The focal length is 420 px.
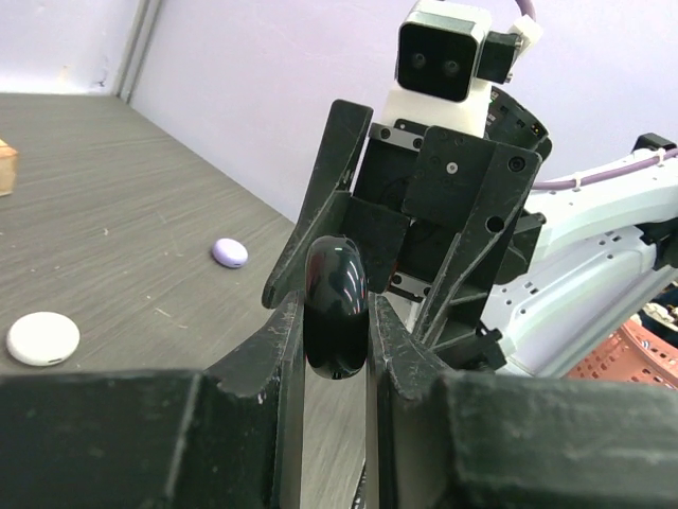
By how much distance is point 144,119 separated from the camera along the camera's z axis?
0.793 metres

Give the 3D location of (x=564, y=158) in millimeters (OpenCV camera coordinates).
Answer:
(367, -159, 673)

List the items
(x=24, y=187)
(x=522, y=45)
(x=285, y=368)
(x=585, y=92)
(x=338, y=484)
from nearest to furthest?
1. (x=285, y=368)
2. (x=522, y=45)
3. (x=338, y=484)
4. (x=24, y=187)
5. (x=585, y=92)

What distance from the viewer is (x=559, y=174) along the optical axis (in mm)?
682

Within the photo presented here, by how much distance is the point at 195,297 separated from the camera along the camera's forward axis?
48.9cm

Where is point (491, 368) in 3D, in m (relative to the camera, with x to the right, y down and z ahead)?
(0.169, 0.125, 0.461)

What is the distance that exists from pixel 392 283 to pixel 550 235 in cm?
19.0

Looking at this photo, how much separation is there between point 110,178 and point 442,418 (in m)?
0.648

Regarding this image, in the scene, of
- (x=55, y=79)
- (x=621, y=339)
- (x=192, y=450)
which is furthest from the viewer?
(x=621, y=339)

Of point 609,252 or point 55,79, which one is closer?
point 609,252

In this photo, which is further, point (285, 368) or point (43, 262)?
point (43, 262)

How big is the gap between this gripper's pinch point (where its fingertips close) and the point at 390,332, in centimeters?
4.6

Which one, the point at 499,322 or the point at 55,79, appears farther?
the point at 55,79

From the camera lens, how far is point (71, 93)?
729 mm

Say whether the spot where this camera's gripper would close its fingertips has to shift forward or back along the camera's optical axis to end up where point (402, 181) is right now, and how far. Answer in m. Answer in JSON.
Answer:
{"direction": "forward", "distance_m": 0.091}

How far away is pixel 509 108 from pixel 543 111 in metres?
0.463

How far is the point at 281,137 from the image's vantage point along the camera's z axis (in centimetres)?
78.8

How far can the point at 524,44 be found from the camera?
0.222 m

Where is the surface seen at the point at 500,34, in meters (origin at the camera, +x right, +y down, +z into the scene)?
(0.080, -0.109, 0.203)

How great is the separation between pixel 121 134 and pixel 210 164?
0.516ft

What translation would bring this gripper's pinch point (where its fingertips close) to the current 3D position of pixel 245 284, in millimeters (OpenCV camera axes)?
(-124, 21, 408)

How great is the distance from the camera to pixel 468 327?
0.221 meters

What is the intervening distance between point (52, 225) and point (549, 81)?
2.346ft

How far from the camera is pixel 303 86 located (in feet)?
2.452

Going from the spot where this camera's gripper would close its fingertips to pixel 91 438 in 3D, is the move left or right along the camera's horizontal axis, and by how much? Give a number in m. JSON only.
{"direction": "left", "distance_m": 0.017}

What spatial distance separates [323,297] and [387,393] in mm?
47

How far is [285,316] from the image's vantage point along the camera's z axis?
0.117 metres
